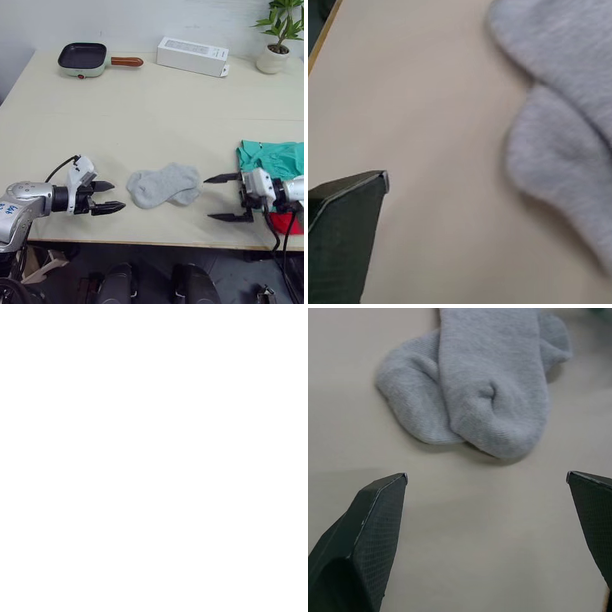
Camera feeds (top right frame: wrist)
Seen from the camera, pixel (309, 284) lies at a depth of 6.9 cm.
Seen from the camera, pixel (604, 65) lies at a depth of 17.4 cm.
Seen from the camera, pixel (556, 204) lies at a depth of 13.9 cm.
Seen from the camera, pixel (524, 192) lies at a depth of 14.4 cm.
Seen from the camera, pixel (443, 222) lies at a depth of 14.1 cm.
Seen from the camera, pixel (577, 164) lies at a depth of 14.6 cm.
